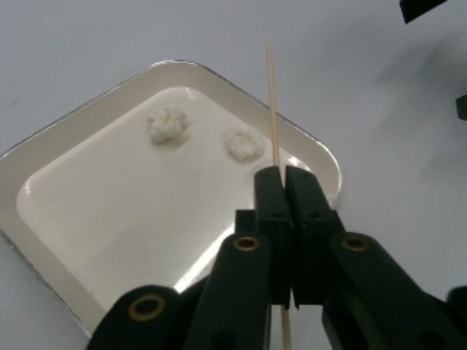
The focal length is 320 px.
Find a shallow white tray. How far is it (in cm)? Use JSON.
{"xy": [111, 206], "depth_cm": 17.6}
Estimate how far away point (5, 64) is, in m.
0.229
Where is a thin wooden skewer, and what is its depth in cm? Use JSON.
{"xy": [269, 50], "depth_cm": 26.1}
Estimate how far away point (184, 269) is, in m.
0.161
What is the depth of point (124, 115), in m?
0.211
